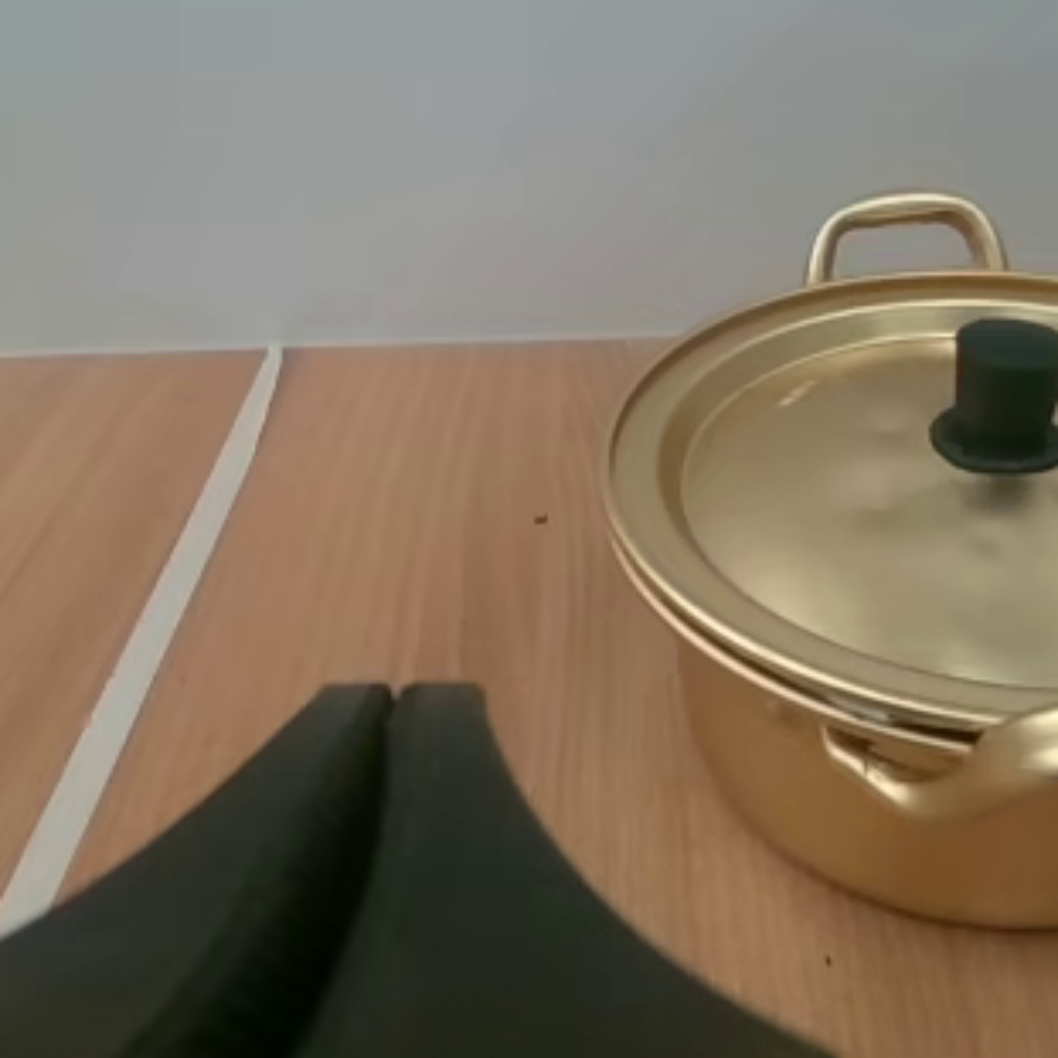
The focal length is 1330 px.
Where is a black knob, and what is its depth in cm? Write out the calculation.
Location: (1001, 389)
Edges: (996, 475), (1006, 319)
Size in pixels = sqrt((1006 - 996)^2 + (475 - 319)^2) = 156 px
True size: about 3.2 cm
Distance = focal length * true size / size in pixels = 1330 * 3.2 / 156 = 27.3 cm
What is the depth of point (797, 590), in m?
0.254
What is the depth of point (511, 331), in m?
0.507
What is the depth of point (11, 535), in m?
0.412
